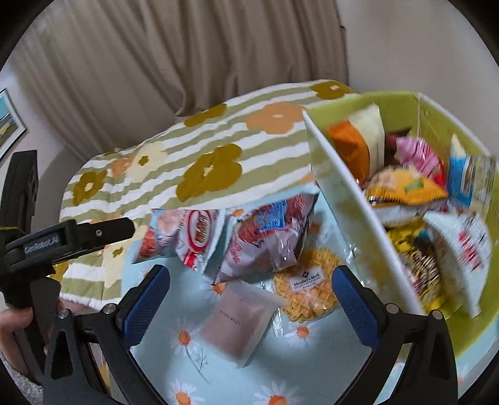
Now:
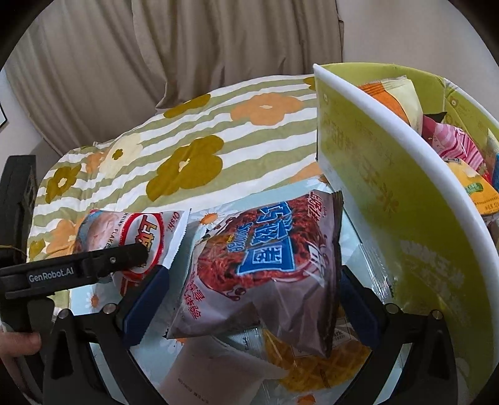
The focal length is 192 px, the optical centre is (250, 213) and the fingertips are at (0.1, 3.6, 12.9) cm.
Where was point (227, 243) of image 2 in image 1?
[253, 221]
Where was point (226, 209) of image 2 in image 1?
[249, 206]
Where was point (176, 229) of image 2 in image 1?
[217, 220]
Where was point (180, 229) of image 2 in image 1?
[220, 218]
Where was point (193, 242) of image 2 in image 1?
[229, 227]
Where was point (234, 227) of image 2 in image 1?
[257, 214]
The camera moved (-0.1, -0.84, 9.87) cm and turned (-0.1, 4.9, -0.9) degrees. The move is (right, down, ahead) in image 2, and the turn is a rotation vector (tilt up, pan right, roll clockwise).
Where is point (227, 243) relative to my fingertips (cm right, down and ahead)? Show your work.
Same point in image 1: (253, 221)
Lens distortion: small
Without the rotation = (253, 221) rotated by (0.1, -4.9, 0.9) degrees = (236, 221)
Shift in y = 221 − 243 = -22 px
Pixels from centre = 221 − 213 = 8 px
Depth = (focal length × move down − pixels from centre × move ahead) ÷ shift = (192 × (-0.84) − 8 × 9.87) ÷ (-22) = (-161.28 − 78.96) ÷ (-22) = -240.24 ÷ (-22) = 10.9 cm
Right of the camera = (x − centre x) × depth ÷ focal length = (227 − 250) × 10.9 ÷ 192 = -1.3 cm
Down from the camera = (y − centre y) × depth ÷ focal length = (243 − 213) × 10.9 ÷ 192 = 1.7 cm
From the fingertips = (right, down, depth) − fingertips = (-1.3, 1.7, 10.9) − (0.1, 3.6, 12.9) = (-1.4, -1.9, -2.0) cm
Would closing now pinch that exact spot? no
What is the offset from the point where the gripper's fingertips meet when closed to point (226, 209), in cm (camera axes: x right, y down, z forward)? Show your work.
Same point in image 1: (249, 206)
Lens distortion: small
Without the rotation = (249, 206) rotated by (0.1, -4.9, 0.9) degrees = (233, 205)
Shift in x = 233 − 226 = 7 px, too small to triangulate
Estimated depth ≈ 19.4 cm
Right of the camera = (x − centre x) × depth ÷ focal length = (226 − 250) × 19.4 ÷ 192 = -2.4 cm
Down from the camera = (y − centre y) × depth ÷ focal length = (209 − 213) × 19.4 ÷ 192 = -0.4 cm
From the fingertips = (right, down, depth) − fingertips = (-2.4, -0.4, 19.4) − (0.1, 3.6, 12.9) = (-2.5, -4.0, 6.5) cm
Would closing now pinch that exact spot? no
